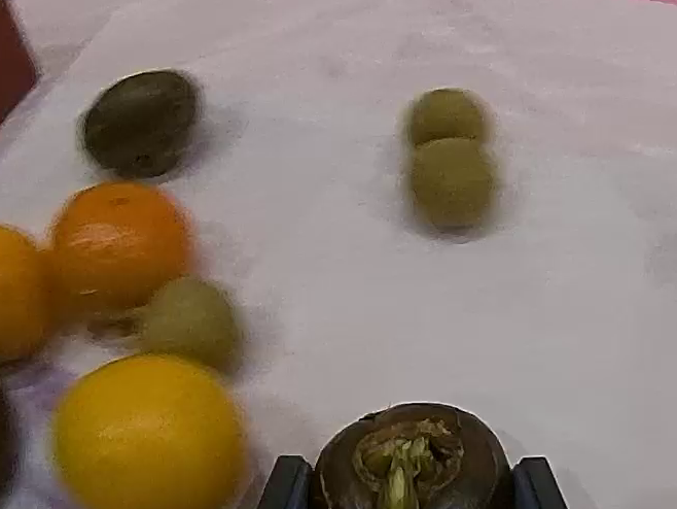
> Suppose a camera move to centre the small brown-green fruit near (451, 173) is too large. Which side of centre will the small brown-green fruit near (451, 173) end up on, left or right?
left
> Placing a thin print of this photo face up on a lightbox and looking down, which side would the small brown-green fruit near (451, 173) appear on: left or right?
right
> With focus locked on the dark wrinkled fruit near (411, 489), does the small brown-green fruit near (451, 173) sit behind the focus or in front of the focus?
behind the focus
